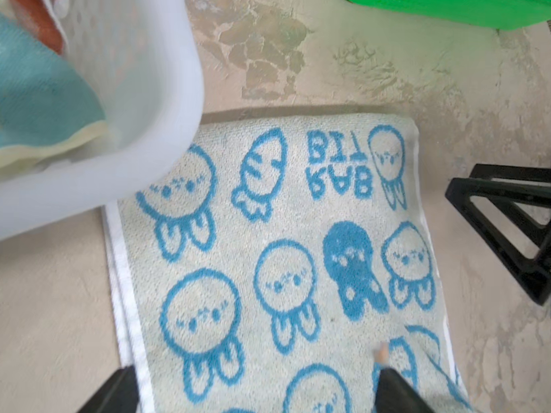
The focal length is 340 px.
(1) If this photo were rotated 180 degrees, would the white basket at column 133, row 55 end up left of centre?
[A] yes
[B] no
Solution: B
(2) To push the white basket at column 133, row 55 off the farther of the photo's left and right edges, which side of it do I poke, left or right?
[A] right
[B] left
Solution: B
